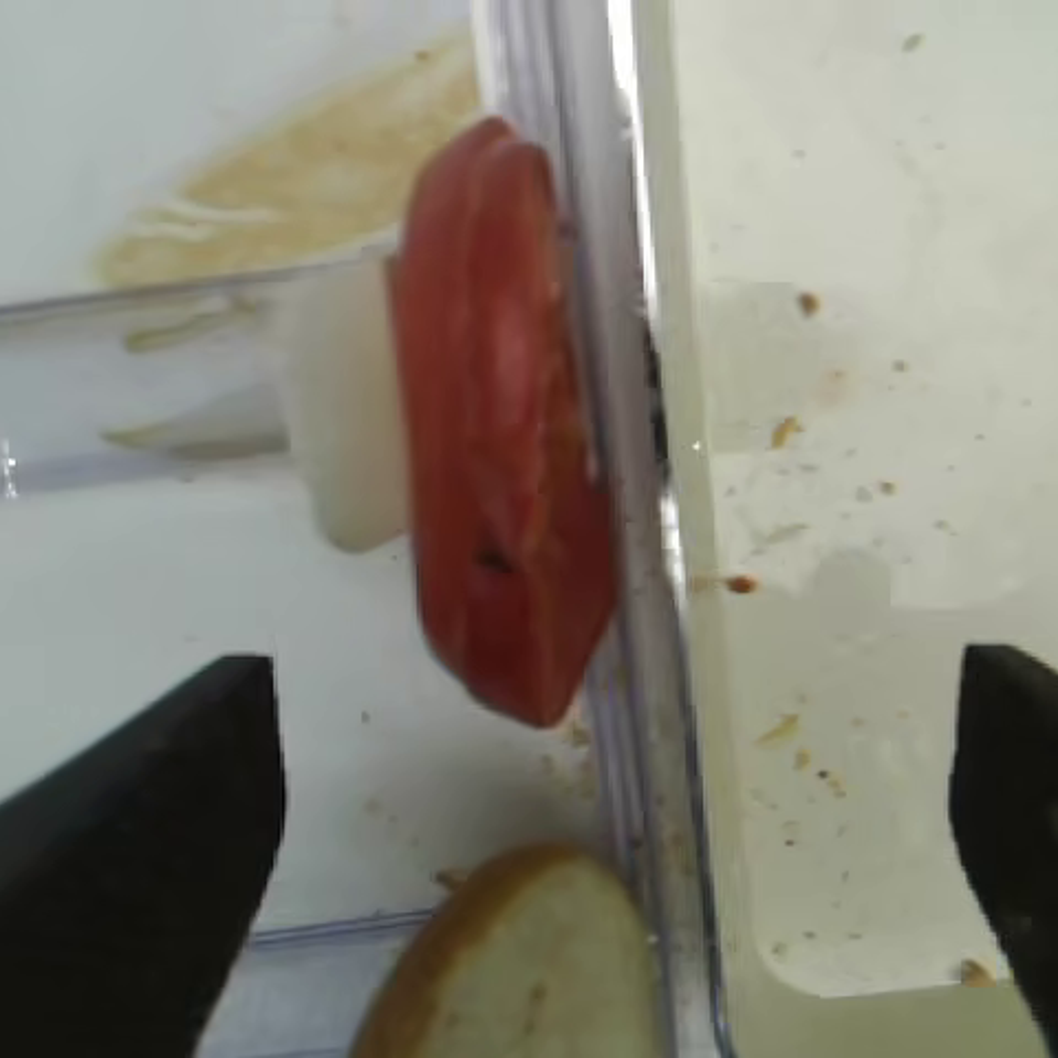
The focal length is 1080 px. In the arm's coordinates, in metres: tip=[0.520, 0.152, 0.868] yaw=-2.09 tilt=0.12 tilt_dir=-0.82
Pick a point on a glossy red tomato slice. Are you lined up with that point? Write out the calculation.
Glossy red tomato slice: pixel (499, 519)
Spot straight below the gripper: (602, 569)
Gap right in the image ≈ -0.015 m
Gap up in the image ≈ 0.016 m
Image right, in the arm's axes = (cos(yaw), sin(yaw)) = (cos(-2.09), sin(-2.09)) = (-0.496, -0.868)
Image up, in the arm's axes = (-sin(yaw), cos(yaw)) = (0.868, -0.496)
Move = gap right * image right + gap up * image up = -0.015 * (-0.496, -0.868) + 0.016 * (0.868, -0.496) = (0.021, 0.005) m
New position = tip + move = (0.520, 0.152) + (0.021, 0.005) = (0.541, 0.157) m
Length of the move = sqrt(0.021^2 + 0.005^2) = 0.022 m
Lined up (within 0.02 m)? 0.022 >= 0.02, so no
